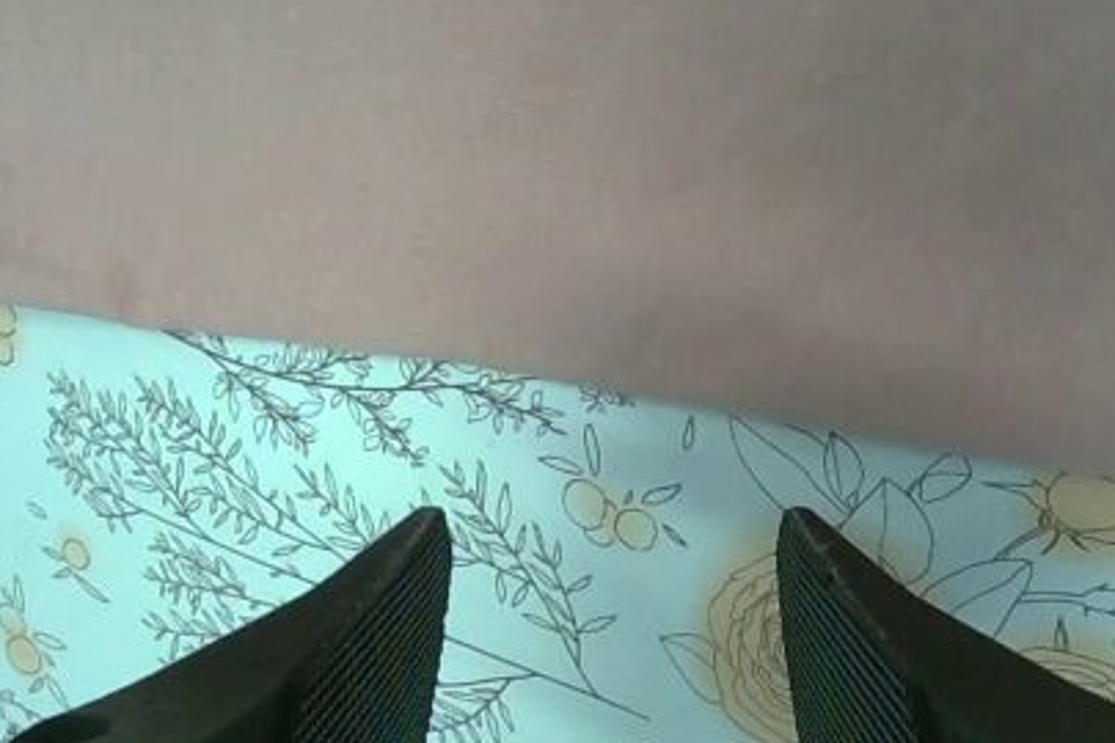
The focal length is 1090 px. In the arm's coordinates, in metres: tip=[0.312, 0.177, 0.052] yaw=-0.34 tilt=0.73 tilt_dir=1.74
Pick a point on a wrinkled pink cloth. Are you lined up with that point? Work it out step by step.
Wrinkled pink cloth: pixel (984, 83)
Spot straight below the gripper: (707, 451)
Error right in the image ≈ 0.040 m
Error up in the image ≈ 0.060 m
Image right, in the arm's axes = (cos(yaw), sin(yaw)) = (cos(-0.34), sin(-0.34)) = (0.943, -0.333)
Image up, in the arm's axes = (-sin(yaw), cos(yaw)) = (0.333, 0.943)
Move = error right * image right + error up * image up = 0.040 * (0.943, -0.333) + 0.060 * (0.333, 0.943) = (0.058, 0.043) m
Target = tip + move = (0.312, 0.177) + (0.058, 0.043) = (0.370, 0.220) m
Distance to move = sqrt(0.058^2 + 0.043^2) = 0.072 m
Lined up (within 0.02 m)? 0.072 >= 0.02, so no
